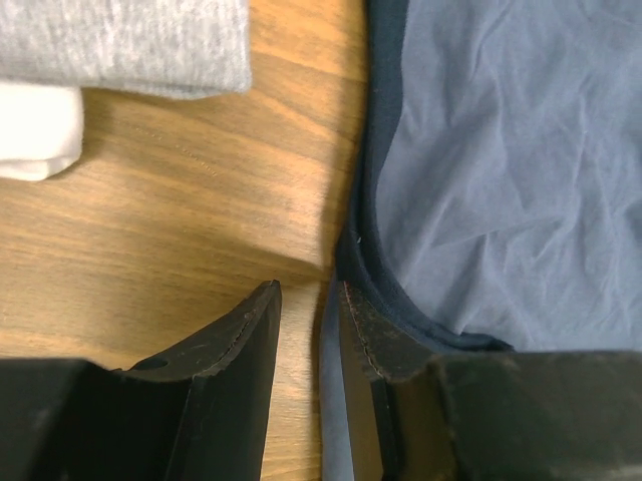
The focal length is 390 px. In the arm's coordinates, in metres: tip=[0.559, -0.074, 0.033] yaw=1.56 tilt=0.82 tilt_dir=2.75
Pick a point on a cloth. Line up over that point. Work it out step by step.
Cloth: pixel (41, 115)
Spot straight below the gripper: (302, 284)
Error right in the picture ≈ -0.076 m
Error up in the picture ≈ 0.056 m
Picture right, in the arm's axes = (cos(yaw), sin(yaw)) = (cos(1.56), sin(1.56)) = (0.011, 1.000)
Picture up, in the arm's axes = (-sin(yaw), cos(yaw)) = (-1.000, 0.011)
Move = error right × picture right + error up × picture up = -0.076 × (0.011, 1.000) + 0.056 × (-1.000, 0.011) = (-0.057, -0.075) m
New position = tip + move = (0.559, -0.074) + (-0.057, -0.075) = (0.502, -0.149) m
Distance to move = √((-0.057)² + (-0.075)²) = 0.094 m
Lined up already (within 0.02 m)? 0.094 ≥ 0.02, so no
